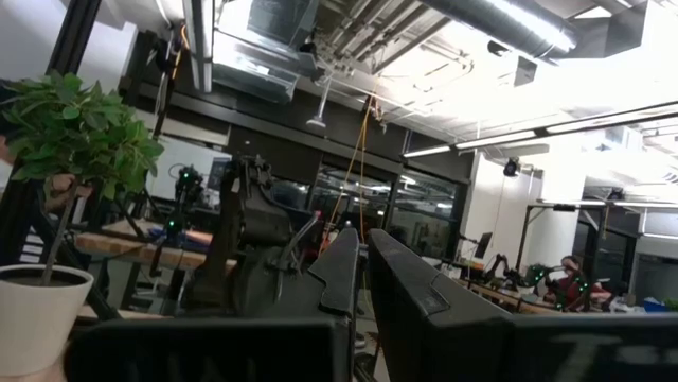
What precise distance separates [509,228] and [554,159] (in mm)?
1204

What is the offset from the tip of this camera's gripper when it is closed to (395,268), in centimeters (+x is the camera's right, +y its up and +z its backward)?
(0.3, 0.1, 3.2)

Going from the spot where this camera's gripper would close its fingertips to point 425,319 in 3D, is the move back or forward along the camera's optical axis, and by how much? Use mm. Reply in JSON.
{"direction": "back", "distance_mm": 50}

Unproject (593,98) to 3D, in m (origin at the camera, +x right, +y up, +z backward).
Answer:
(2.512, 0.900, -3.338)

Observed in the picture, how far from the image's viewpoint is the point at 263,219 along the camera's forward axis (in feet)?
1.426

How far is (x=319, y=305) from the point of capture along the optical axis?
63 mm

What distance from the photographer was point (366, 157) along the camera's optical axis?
5.392 metres

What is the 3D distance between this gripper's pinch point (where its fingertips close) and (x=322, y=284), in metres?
0.041

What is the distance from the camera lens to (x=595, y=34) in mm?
2438

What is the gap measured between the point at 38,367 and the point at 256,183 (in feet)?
1.535

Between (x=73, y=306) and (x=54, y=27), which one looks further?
(x=54, y=27)

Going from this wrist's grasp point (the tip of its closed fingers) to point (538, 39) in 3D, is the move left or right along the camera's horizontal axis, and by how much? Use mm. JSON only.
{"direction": "right", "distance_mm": 1391}

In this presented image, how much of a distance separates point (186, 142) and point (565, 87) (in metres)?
4.671

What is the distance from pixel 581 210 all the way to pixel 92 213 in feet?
18.794

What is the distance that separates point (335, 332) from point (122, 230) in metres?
2.611

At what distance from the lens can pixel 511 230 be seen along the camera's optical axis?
5.265 m

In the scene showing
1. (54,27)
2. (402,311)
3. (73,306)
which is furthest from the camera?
(54,27)

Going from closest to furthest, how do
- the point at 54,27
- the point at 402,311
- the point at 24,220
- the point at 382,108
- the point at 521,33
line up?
the point at 402,311, the point at 24,220, the point at 521,33, the point at 54,27, the point at 382,108

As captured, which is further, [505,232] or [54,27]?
[505,232]

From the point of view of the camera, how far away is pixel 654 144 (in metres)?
3.993

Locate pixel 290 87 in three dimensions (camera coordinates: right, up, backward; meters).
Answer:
(-0.622, 1.408, -4.734)

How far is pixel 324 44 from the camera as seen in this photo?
152.31 inches

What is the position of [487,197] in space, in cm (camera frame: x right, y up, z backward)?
(232.8, -11.1, -530.2)

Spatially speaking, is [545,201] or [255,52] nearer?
[255,52]

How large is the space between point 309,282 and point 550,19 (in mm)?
2925

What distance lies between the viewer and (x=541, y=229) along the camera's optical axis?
509.2 cm

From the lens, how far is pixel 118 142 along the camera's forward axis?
1.985 ft
